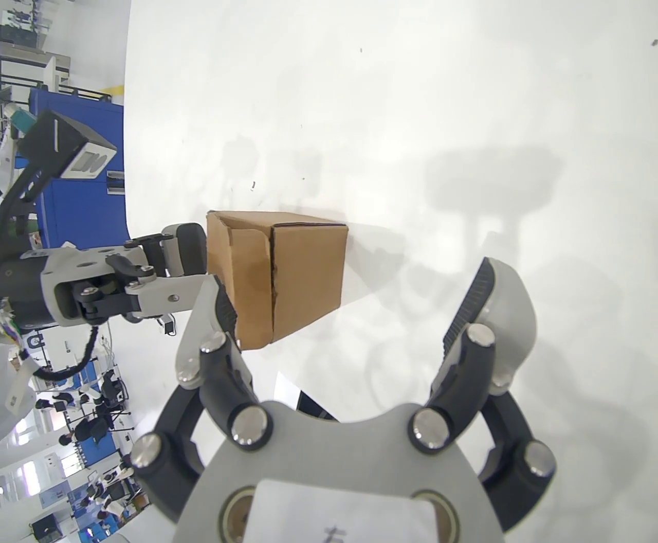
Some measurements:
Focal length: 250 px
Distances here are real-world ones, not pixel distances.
- How long would a straight line from point (261, 192) to point (233, 84) be?
- 13.4cm
- Next: depth of point (115, 38) minus depth of point (321, 233).
- 217.6cm
- Depth check: is point (261, 192) in front of point (515, 353) from the camera's point of view? True or false?
- False
- How much distance separates the camera from point (233, 84)?
- 27.6cm
